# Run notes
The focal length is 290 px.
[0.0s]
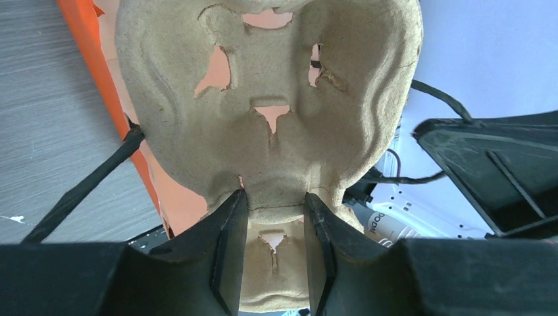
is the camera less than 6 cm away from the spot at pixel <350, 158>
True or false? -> false
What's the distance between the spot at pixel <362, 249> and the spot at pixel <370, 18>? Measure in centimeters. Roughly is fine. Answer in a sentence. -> It's about 8 cm.
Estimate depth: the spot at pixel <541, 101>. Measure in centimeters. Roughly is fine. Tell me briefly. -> Estimated at 55 cm.
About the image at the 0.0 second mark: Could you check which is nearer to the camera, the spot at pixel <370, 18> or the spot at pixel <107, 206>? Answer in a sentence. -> I'd say the spot at pixel <370, 18>.
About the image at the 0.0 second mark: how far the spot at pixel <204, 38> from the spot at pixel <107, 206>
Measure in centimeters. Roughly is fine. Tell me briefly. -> ~37 cm
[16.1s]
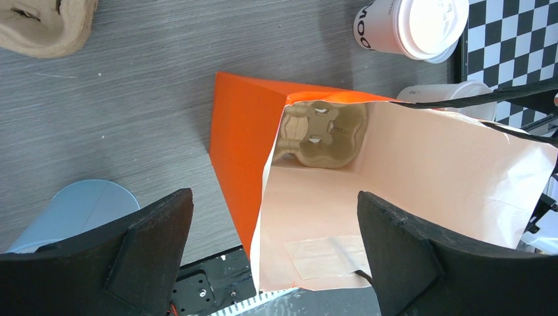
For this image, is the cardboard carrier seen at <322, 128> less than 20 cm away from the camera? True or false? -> false
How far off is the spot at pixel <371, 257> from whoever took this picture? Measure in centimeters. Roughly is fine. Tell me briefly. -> About 12 cm.
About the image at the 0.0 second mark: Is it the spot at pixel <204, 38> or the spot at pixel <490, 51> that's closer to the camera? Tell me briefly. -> Looks like the spot at pixel <204, 38>.
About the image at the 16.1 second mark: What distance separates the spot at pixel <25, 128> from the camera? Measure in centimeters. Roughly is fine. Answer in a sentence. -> It's 32 cm away.
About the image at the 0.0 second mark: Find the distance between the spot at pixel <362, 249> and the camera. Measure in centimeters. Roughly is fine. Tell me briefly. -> Approximately 7 cm.
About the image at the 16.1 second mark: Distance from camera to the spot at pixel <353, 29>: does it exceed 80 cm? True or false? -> false
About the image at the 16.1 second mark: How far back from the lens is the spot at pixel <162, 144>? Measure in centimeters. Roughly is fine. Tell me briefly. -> Close to 37 cm.
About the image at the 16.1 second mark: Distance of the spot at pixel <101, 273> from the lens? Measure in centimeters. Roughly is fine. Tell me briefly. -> Roughly 7 cm.
